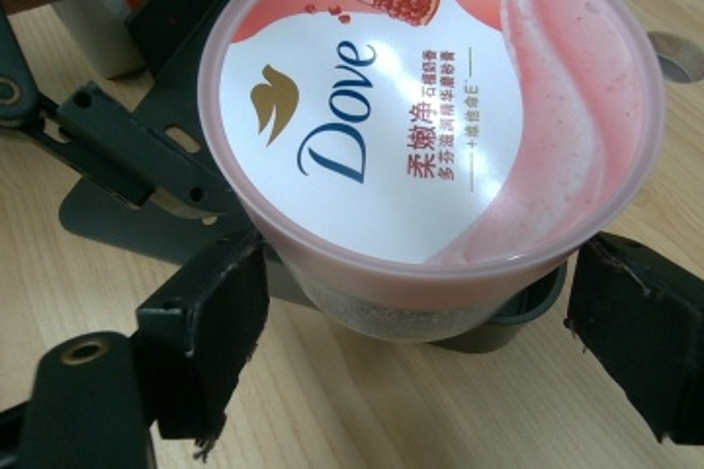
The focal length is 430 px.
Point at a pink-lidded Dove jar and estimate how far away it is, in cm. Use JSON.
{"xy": [433, 131], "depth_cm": 7.1}
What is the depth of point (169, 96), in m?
0.24
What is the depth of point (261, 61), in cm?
8.9
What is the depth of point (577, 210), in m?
0.07
